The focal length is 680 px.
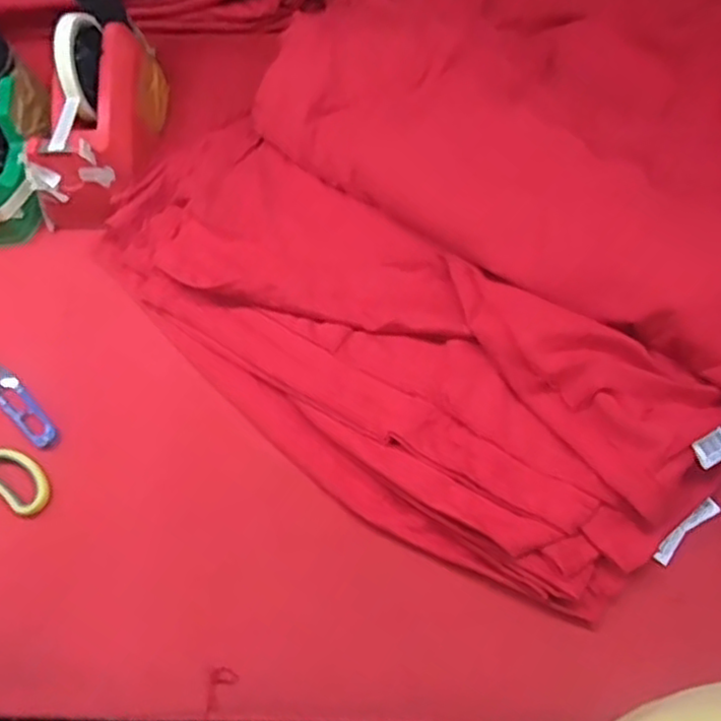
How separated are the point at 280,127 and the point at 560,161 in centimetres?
26.2

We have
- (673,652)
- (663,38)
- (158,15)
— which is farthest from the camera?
(158,15)

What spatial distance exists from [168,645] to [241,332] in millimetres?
247

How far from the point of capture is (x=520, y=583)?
470 millimetres

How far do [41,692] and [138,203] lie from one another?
0.406 meters

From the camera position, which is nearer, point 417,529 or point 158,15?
point 417,529

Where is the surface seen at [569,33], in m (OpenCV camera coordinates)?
(0.211, -0.330, 0.676)

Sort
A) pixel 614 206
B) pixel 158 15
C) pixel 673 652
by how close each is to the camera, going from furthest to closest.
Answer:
pixel 158 15, pixel 614 206, pixel 673 652

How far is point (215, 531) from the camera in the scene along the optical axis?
53.7cm

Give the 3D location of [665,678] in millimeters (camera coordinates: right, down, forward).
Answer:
(213, 222, 453)

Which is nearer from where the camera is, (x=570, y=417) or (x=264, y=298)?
(x=570, y=417)

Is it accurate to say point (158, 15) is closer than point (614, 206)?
No

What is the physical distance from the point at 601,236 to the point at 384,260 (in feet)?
0.608

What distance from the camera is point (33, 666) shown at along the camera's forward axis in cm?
49.7

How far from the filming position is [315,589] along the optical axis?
0.511 meters

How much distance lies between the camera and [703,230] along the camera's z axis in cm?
53.2

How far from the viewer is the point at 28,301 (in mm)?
661

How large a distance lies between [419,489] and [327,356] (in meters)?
0.139

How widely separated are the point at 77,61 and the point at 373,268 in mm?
326

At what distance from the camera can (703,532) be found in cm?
48.2

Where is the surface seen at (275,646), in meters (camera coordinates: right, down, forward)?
(-0.060, 0.206, 0.495)

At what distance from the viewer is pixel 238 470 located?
55.3 cm

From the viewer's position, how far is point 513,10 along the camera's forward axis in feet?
2.274
